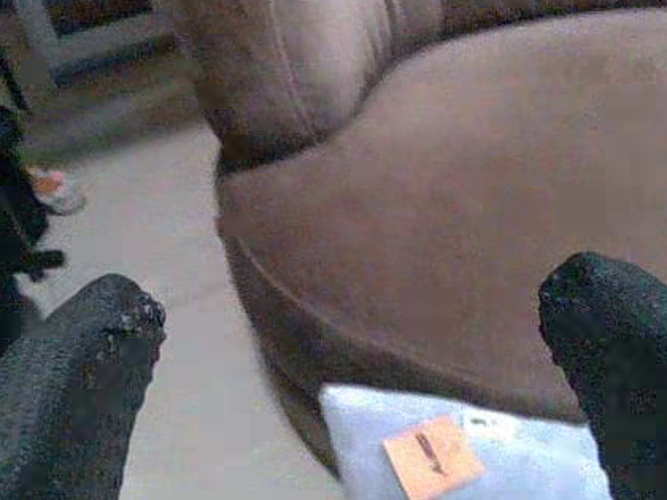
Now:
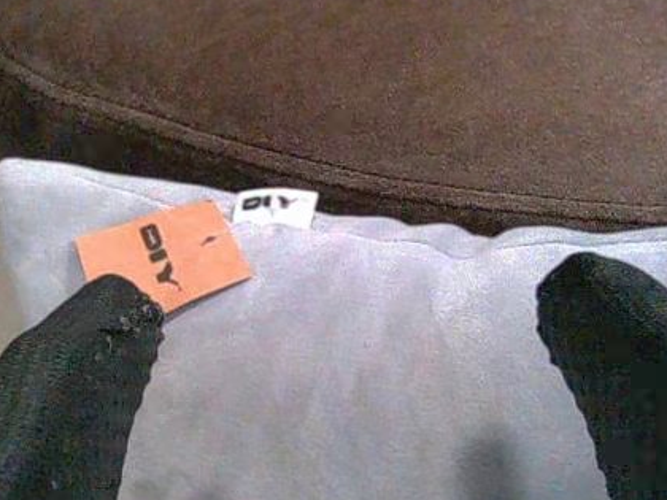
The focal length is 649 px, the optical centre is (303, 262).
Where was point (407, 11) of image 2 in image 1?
hidden
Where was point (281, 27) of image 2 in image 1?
[478, 299]
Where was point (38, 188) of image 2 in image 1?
[352, 406]
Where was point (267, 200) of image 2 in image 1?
[484, 421]
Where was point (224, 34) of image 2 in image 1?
[442, 300]
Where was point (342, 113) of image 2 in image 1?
[519, 359]
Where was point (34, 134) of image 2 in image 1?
[312, 337]
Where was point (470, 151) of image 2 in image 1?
hidden
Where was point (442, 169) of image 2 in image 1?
hidden
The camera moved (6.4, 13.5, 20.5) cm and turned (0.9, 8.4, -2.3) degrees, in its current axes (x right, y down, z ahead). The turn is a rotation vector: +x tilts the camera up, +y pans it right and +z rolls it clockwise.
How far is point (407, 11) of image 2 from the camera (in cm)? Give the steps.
Same point in image 1: hidden, so can't triangulate
Depth ≈ 26.5 cm
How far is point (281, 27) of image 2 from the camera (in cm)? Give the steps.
Same point in image 1: (478, 299)
Lens distortion: small
With the camera's turn undone = (478, 299) rotated by (-0.9, -8.4, 2.3) degrees = (378, 313)
Shift in y = 313 - 27 = 286 px
Pixels from centre = 313 - 262 = 51 px
Depth = (focal length × move down - pixels from centre × move ahead) / shift = (649 × 13.5 - 51 × 20.5) / 286 = (8761.5 - 1045.5) / 286 = 7716 / 286 = 27.0 cm
